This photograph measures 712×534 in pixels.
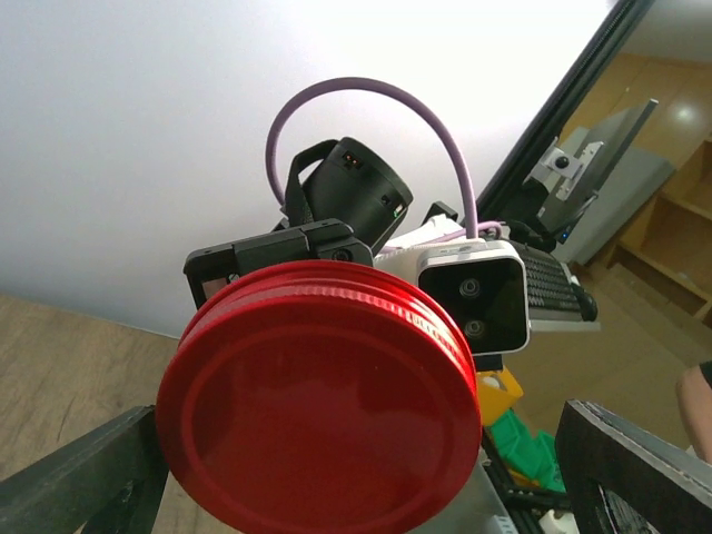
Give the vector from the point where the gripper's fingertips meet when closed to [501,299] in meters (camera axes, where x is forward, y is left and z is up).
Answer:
(0.077, -0.055, 0.023)

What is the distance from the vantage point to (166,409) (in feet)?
0.275

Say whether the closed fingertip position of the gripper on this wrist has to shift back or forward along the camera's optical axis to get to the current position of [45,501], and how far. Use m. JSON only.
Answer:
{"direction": "back", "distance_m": 0.035}

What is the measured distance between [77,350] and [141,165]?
0.956 feet

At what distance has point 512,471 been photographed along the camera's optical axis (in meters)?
1.124

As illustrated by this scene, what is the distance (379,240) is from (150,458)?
0.190 metres

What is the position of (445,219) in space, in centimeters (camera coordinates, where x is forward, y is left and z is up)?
(46.5, -9.0, 5.4)

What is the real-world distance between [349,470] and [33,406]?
2.005ft

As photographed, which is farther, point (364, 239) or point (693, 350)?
point (693, 350)

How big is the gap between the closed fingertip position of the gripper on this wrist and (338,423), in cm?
1.0

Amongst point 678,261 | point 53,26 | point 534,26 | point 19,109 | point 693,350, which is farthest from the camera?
point 678,261

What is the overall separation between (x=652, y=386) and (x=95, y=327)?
8.474ft

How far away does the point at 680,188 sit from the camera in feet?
8.967

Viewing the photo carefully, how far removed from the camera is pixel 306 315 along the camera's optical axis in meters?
0.077

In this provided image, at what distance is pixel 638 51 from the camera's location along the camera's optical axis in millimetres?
2827

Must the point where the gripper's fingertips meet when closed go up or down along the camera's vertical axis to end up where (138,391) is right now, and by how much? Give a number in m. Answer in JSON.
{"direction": "down", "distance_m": 0.141}

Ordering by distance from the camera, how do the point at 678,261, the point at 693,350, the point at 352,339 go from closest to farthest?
the point at 352,339
the point at 693,350
the point at 678,261

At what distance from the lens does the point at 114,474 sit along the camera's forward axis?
7.6 centimetres

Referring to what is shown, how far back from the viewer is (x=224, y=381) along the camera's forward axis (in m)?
0.082

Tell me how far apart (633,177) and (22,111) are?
3.165 m

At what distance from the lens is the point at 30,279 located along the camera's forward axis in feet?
2.305

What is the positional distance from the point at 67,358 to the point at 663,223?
3329mm

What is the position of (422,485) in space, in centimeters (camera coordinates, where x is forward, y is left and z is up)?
(9.2, -1.3, -4.6)

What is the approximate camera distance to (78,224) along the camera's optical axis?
2.227ft

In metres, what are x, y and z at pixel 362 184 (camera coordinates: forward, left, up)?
(0.237, -0.001, 0.047)

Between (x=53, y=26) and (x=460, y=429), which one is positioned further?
(x=53, y=26)

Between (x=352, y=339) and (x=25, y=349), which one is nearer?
(x=352, y=339)
